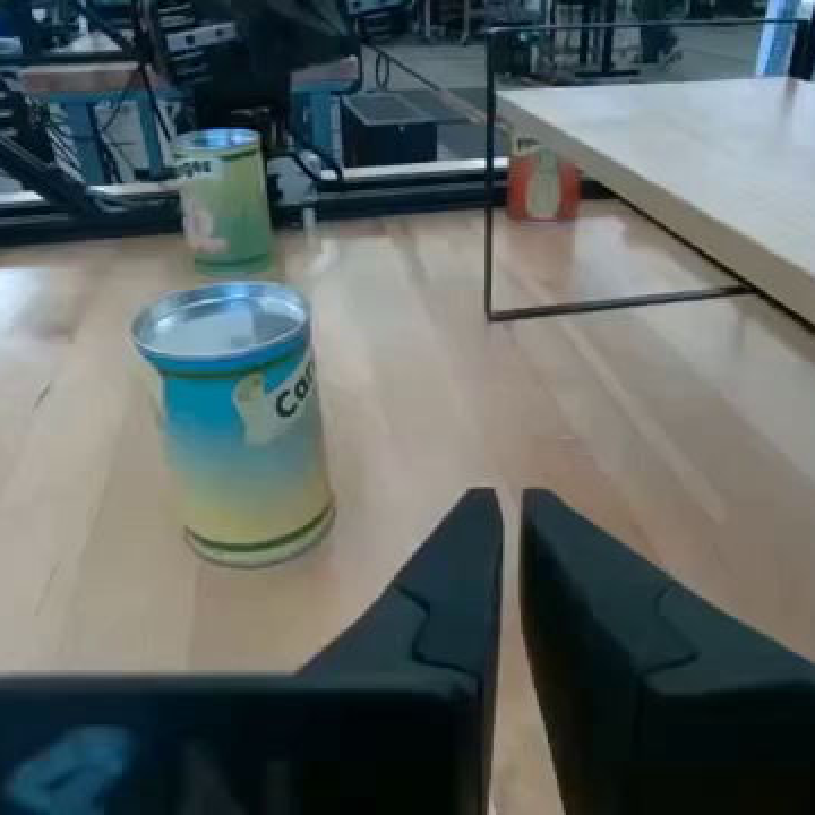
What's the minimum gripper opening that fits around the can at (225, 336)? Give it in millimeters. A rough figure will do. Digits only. 59
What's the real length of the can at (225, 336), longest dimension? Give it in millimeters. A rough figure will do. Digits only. 117
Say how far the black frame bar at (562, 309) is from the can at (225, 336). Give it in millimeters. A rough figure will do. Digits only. 291
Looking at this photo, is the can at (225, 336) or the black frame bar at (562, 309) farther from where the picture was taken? black frame bar
